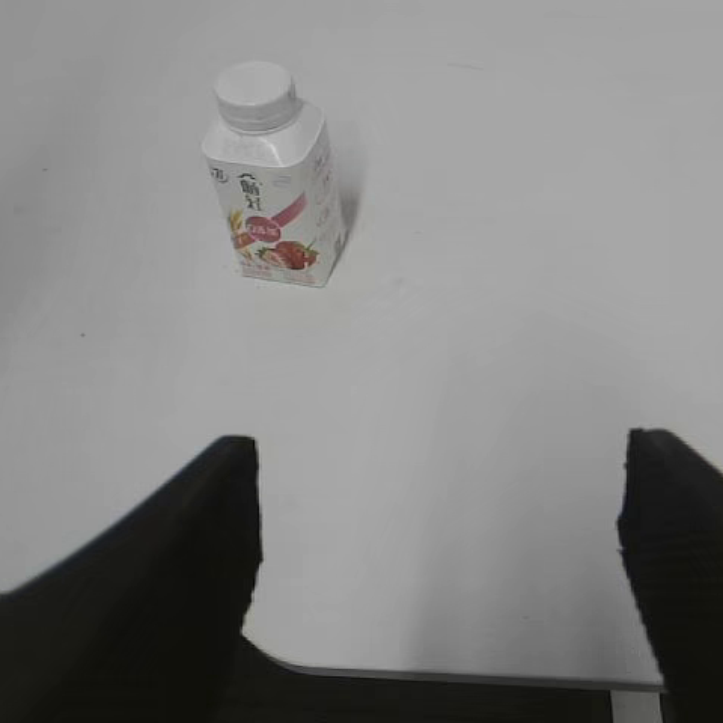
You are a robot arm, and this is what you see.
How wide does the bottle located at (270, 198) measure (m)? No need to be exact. 0.06 m.
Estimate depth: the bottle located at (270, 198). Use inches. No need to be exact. 15 in.
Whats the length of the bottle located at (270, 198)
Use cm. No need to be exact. 13 cm.
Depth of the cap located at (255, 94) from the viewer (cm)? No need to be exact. 36 cm.
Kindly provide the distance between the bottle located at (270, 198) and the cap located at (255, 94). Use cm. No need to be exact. 5 cm.
